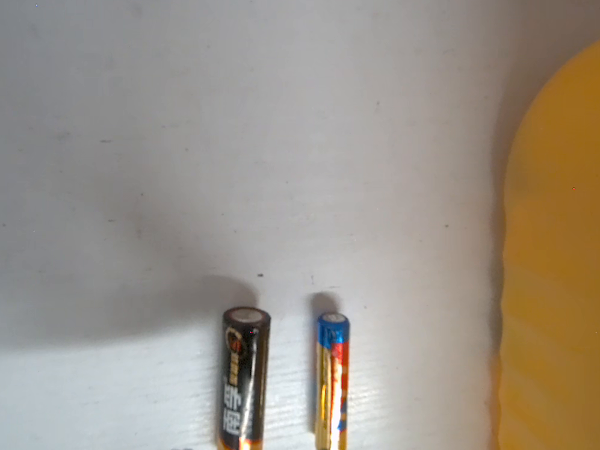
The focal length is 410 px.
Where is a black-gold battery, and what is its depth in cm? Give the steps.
Pixel: (243, 322)
Edge pixels: (220, 396), (264, 397)
Span in pixels = sqrt((264 - 220)^2 + (397 - 396)^2) = 44 px
True span ≈ 1.3 cm
Distance = focal length * true span / span in pixels = 410 * 1.3 / 44 = 12.1 cm
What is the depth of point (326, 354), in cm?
12.2
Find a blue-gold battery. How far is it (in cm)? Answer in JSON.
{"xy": [331, 322], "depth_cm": 12.1}
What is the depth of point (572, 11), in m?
0.118
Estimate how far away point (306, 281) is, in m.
0.124
